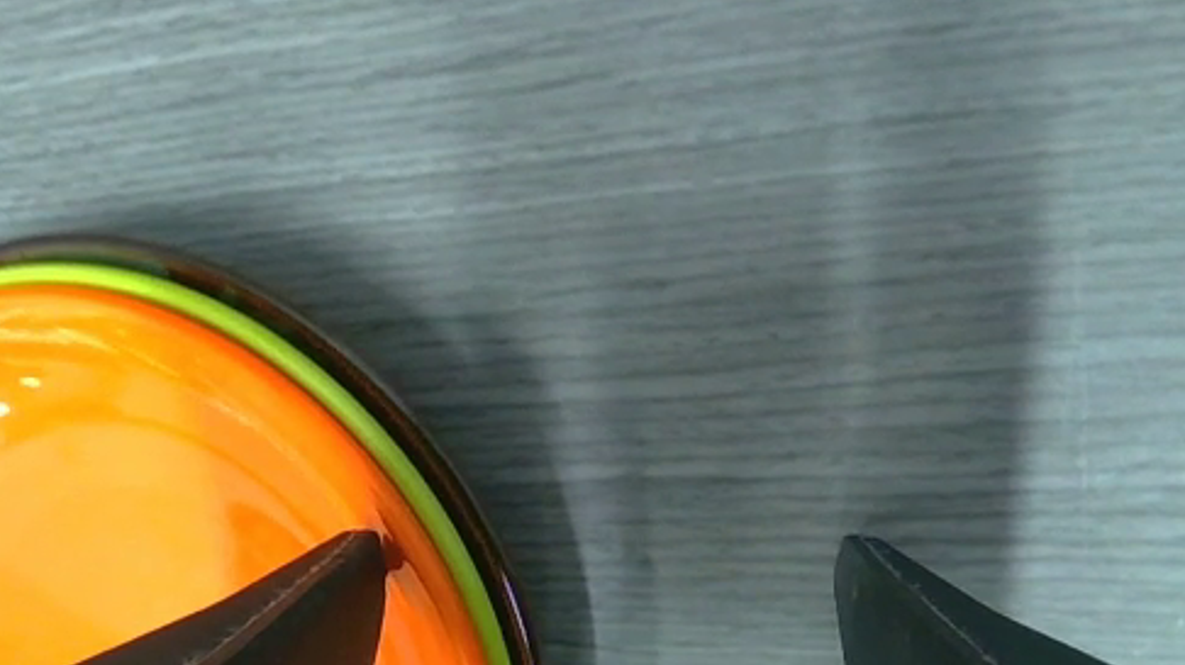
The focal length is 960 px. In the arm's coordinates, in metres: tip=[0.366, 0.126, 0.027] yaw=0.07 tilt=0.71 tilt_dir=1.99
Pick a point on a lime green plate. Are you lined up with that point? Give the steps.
Lime green plate: pixel (425, 507)
Spot straight below the gripper: (626, 537)
Offset right in the picture ≈ -0.023 m
Offset up in the picture ≈ 0.011 m
Picture right, in the arm's axes = (cos(yaw), sin(yaw)) = (cos(0.07), sin(0.07)) = (0.998, 0.070)
Picture up, in the arm's axes = (-sin(yaw), cos(yaw)) = (-0.070, 0.998)
Move = offset right × picture right + offset up × picture up = -0.023 × (0.998, 0.070) + 0.011 × (-0.070, 0.998) = (-0.024, 0.009) m
Goal = tip + move = (0.366, 0.126) + (-0.024, 0.009) = (0.342, 0.135) m
Distance to move = √((-0.024)² + 0.009²) = 0.026 m
Lined up (within 0.02 m)? 0.026 ≥ 0.02, so no
